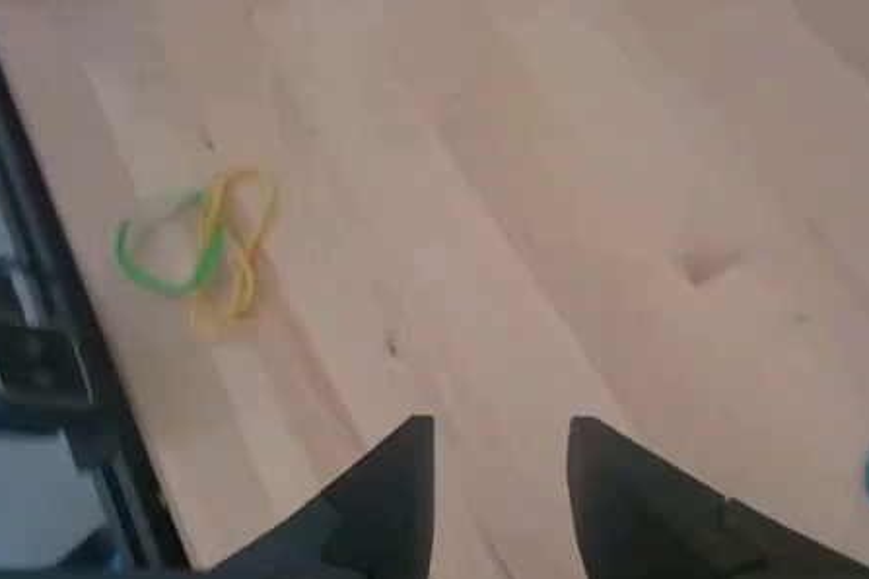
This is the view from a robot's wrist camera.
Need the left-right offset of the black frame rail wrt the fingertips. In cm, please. Left 16.4cm.
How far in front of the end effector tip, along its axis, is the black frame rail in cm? 15.7cm.
